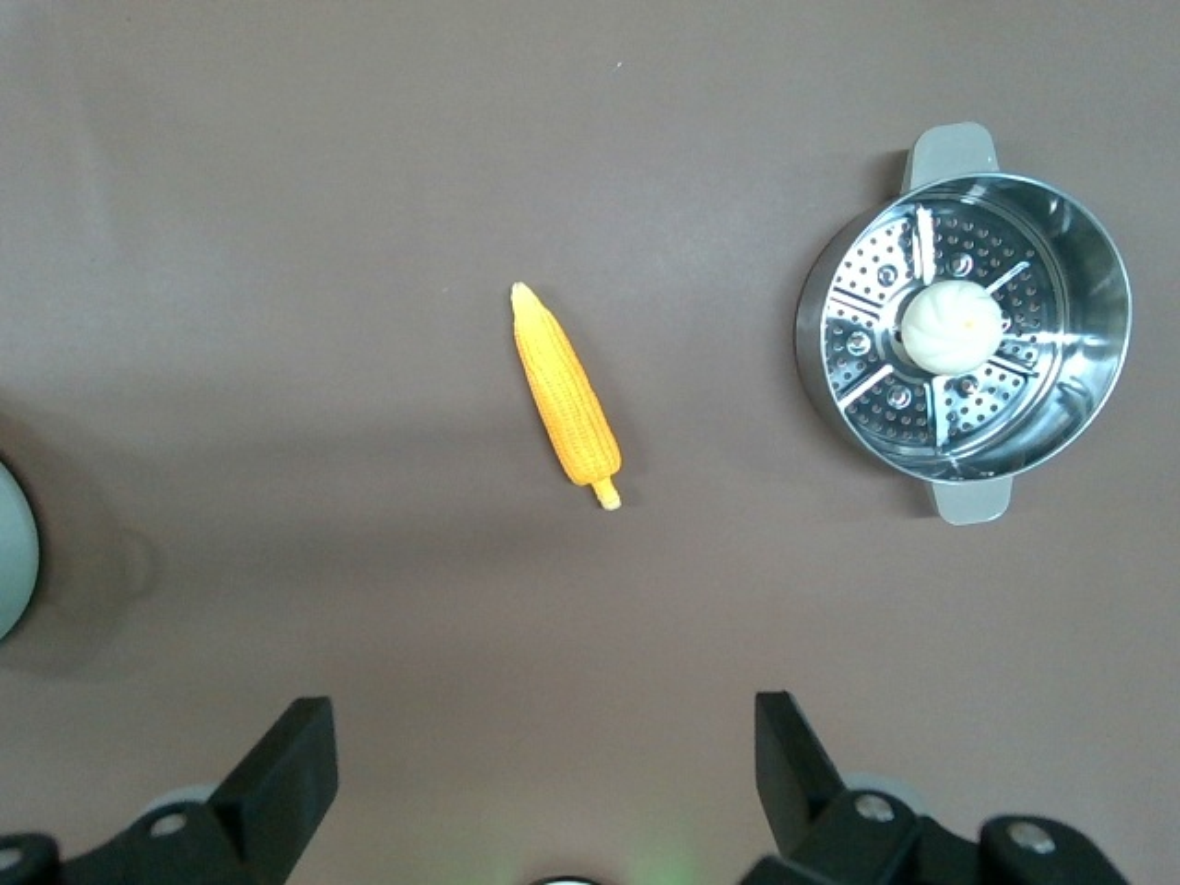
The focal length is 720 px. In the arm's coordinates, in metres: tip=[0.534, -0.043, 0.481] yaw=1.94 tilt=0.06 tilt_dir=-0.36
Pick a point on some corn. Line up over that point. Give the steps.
Corn: pixel (579, 434)
Where the gripper would land: (598, 431)
Error right in the picture ≈ -0.016 m
Error up in the picture ≈ -0.001 m
Picture right, in the arm's axes = (cos(yaw), sin(yaw)) = (cos(1.94), sin(1.94)) = (-0.361, 0.933)
Picture up, in the arm's axes = (-sin(yaw), cos(yaw)) = (-0.933, -0.361)
Move = error right × picture right + error up × picture up = -0.016 × (-0.361, 0.933) + (-0.001) × (-0.933, -0.361) = (0.007, -0.015) m
New position = tip + move = (0.534, -0.043) + (0.007, -0.015) = (0.541, -0.058) m
Length of the move = √(0.007² + (-0.015)²) = 0.017 m
Lined up already (within 0.02 m)? 0.017 < 0.02, so yes
